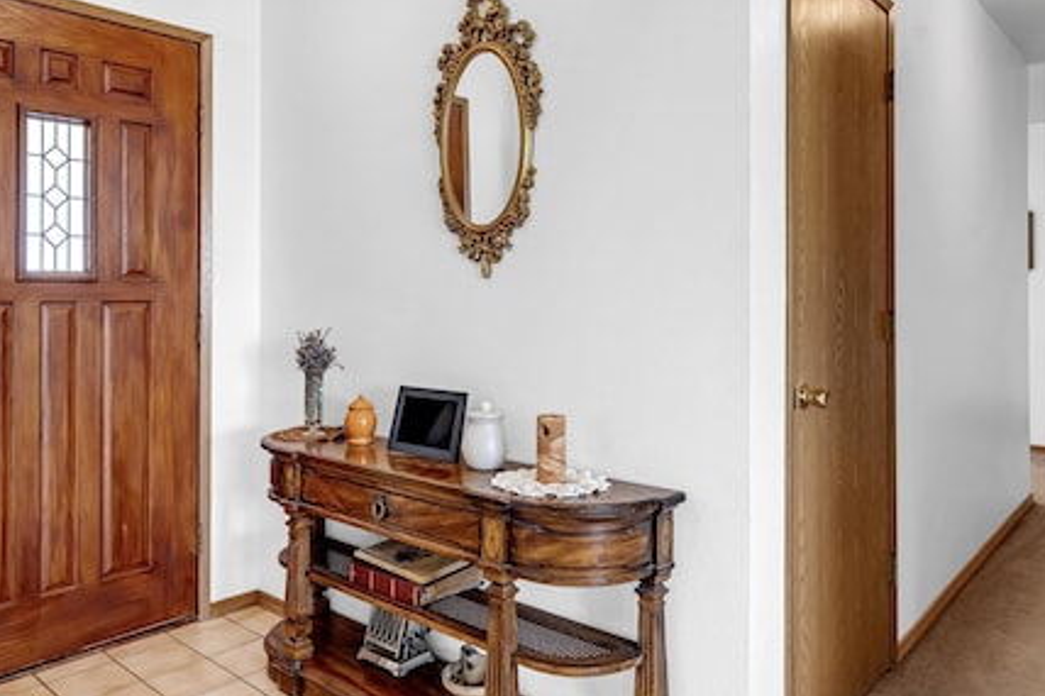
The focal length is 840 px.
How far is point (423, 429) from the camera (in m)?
2.393
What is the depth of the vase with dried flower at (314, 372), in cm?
270.3
